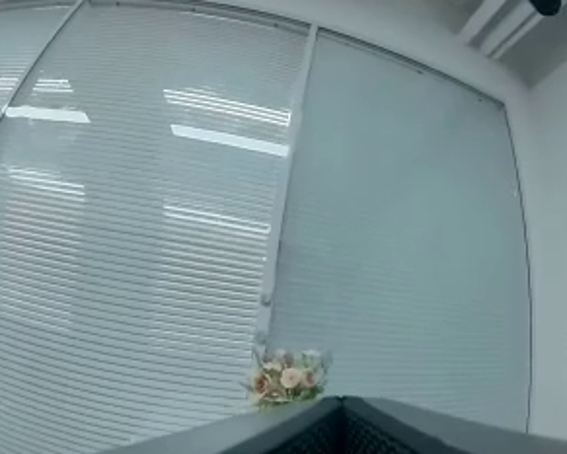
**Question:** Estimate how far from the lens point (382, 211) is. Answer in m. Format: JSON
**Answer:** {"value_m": 0.987}

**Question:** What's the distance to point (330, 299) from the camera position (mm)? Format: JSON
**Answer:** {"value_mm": 866}

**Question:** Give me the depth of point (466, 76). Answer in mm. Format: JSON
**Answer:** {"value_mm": 1334}

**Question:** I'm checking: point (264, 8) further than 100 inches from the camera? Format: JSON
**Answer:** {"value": false}

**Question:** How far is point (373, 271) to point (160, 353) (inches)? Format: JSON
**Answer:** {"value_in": 26.8}

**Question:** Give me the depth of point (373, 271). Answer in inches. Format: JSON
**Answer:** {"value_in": 35.8}

